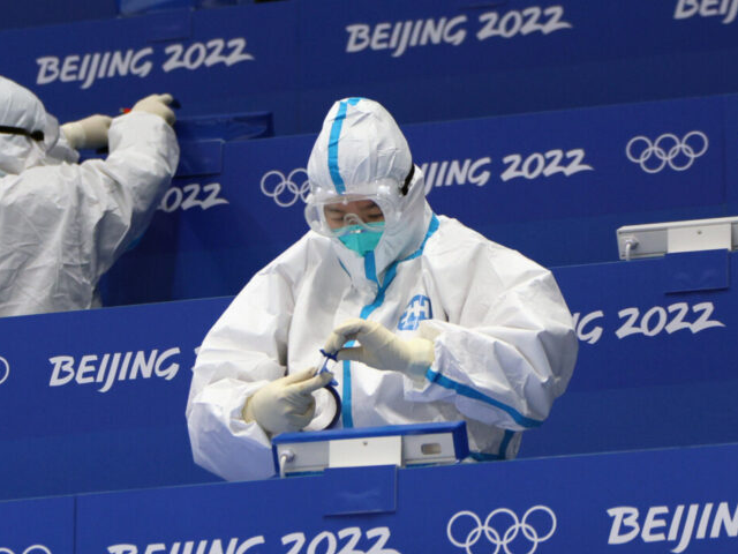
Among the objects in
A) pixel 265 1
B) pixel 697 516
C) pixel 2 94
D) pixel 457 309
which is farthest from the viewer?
pixel 265 1

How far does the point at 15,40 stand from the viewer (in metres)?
13.1

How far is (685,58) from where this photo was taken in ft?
39.8

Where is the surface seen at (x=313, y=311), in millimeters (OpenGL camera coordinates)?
(-118, -72, -8398)

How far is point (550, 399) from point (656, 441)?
1.71 metres

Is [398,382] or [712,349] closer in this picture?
[398,382]

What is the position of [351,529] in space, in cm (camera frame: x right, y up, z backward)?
(-3, -45, -712)

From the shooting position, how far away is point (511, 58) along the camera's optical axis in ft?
40.6

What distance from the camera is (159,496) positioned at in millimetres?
7376

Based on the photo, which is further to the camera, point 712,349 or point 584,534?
point 712,349

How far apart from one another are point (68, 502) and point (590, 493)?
3.53ft

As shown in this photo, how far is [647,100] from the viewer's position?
1187 cm

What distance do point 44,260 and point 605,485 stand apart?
3.91m

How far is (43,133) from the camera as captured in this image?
11195 millimetres

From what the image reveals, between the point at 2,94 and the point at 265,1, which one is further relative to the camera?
the point at 265,1

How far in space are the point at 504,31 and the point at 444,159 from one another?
136cm

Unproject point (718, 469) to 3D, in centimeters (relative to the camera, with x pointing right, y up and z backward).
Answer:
(60, -33, -685)

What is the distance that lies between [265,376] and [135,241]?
292 centimetres

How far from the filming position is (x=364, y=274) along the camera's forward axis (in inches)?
331

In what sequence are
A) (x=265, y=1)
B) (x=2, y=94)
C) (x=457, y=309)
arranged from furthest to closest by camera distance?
(x=265, y=1) → (x=2, y=94) → (x=457, y=309)

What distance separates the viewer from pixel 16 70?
42.8 feet

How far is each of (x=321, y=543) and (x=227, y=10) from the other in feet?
19.0

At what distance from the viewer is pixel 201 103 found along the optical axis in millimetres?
12756
